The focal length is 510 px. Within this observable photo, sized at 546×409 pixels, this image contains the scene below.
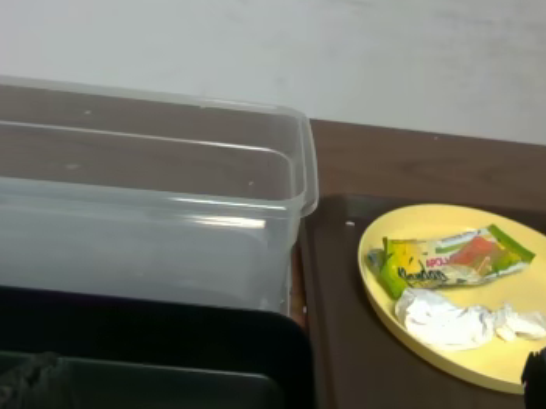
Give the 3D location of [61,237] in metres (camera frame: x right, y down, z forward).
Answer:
(-0.114, 0.018, 0.279)

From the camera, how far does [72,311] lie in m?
0.273

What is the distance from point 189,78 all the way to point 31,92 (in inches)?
9.09

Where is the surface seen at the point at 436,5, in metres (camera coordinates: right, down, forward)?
(0.178, -0.216, 0.537)

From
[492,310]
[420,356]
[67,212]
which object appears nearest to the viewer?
[67,212]

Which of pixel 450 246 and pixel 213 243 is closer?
pixel 213 243

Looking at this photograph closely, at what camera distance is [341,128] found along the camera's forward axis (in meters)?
0.590

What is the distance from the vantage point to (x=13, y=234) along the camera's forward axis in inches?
10.88

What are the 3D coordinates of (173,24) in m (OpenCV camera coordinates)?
(-0.106, -0.195, 0.547)

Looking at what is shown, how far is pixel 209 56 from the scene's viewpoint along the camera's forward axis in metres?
0.566

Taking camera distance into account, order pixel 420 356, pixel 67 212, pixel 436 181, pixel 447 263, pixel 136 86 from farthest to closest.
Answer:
pixel 136 86 > pixel 436 181 > pixel 447 263 > pixel 420 356 > pixel 67 212

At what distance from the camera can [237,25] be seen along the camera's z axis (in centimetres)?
54.8

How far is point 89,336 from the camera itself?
0.280 meters

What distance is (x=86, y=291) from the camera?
305 mm

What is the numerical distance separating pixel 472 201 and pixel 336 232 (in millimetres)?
161

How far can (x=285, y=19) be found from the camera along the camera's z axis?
54.5 centimetres

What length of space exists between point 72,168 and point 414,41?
15.10 inches

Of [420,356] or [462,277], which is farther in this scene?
[462,277]

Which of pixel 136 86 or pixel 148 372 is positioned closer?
pixel 148 372

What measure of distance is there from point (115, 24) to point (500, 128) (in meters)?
0.467

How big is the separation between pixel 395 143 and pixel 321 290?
279mm

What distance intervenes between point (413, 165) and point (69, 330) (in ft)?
1.249

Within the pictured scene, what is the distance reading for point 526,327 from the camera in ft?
1.090
